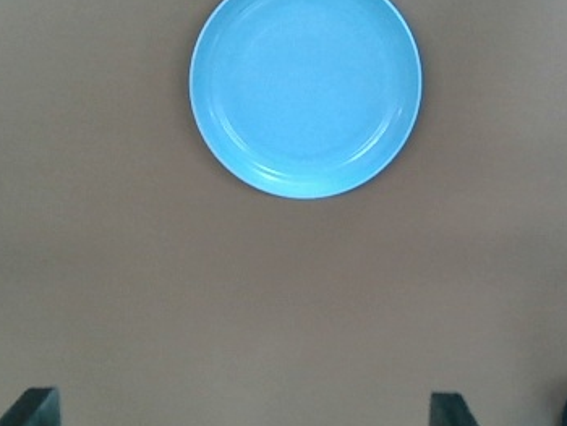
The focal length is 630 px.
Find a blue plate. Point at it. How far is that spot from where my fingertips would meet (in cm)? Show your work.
Where the fingertips would meet: pixel (251, 407), depth ≈ 16.4 cm
Blue plate: pixel (305, 62), depth ≈ 54.9 cm
Ahead = object depth - fingertip depth = 54.9 - 16.4 = 38.5 cm
Right of the fingertips ≈ 2.2 cm
Down from the fingertips ≈ -16.2 cm
Distance = √(ahead² + right² + down²) = √(38.5² + 2.2² + (-16.2)²) = 41.8 cm
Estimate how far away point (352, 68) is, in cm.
54.9
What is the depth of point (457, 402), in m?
0.139
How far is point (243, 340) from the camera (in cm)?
62.9
